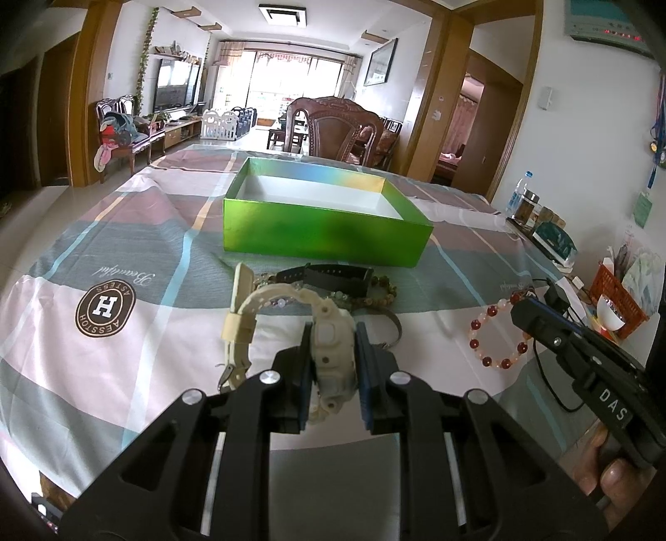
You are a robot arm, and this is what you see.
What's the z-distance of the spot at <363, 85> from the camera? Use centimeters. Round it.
About 423 cm
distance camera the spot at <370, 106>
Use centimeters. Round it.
About 375 cm
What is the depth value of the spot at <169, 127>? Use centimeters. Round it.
About 290 cm
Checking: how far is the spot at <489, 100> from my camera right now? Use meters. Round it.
About 2.43 m
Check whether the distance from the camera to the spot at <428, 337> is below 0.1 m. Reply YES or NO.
NO
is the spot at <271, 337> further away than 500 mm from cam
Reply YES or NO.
NO
